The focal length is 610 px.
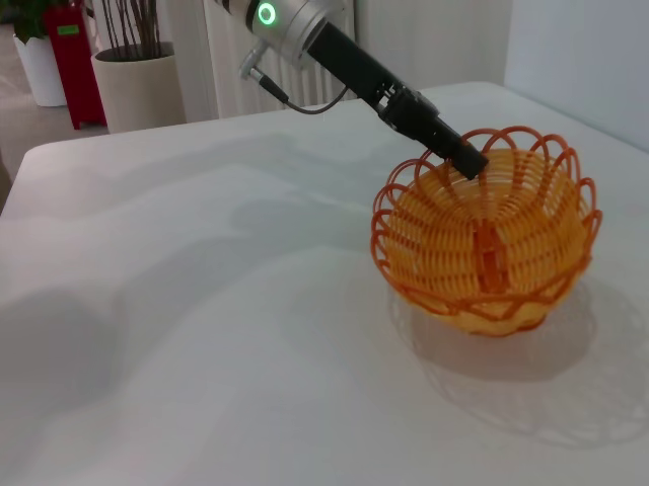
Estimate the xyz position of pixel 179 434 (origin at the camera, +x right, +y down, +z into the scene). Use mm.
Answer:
(-76, 96, 312)

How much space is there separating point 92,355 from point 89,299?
66 mm

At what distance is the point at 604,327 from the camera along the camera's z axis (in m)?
0.37

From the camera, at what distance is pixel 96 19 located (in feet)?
7.82

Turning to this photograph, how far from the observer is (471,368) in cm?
34.3

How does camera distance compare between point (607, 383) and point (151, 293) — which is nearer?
point (607, 383)

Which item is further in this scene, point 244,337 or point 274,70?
point 274,70

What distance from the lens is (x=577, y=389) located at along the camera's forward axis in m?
0.33

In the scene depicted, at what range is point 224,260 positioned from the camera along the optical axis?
0.46m

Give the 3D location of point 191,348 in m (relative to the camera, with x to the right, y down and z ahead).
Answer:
(-0.085, 0.063, 0.372)

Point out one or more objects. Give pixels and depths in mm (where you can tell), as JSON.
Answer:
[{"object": "pale plant pot", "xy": [141, 97], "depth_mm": 1939}, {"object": "basket", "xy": [486, 244]}, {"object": "red stand", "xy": [76, 62], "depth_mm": 2598}]

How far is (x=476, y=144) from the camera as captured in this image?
0.64m

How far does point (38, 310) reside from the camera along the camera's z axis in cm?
41.7

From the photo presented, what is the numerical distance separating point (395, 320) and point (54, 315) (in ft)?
0.74

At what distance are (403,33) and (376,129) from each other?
3.173ft

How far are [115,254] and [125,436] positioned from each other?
20.0 cm

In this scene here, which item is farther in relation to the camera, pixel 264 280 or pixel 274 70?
pixel 274 70

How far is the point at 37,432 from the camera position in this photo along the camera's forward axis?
319 mm
